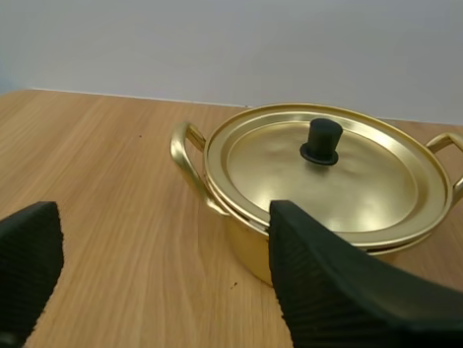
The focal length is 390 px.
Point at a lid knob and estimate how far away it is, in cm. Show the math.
Pixel: (319, 149)
Edges: (316, 163), (330, 121)
Span in pixels = √((330 − 316)² + (163 − 121)²) = 44 px
Real span ≈ 3.0 cm
Depth = focal length × real span ÷ span in pixels = 390 × 3.0 ÷ 44 = 26.6 cm
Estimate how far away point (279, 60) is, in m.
0.465
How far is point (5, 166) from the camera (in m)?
0.376
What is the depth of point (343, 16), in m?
0.430
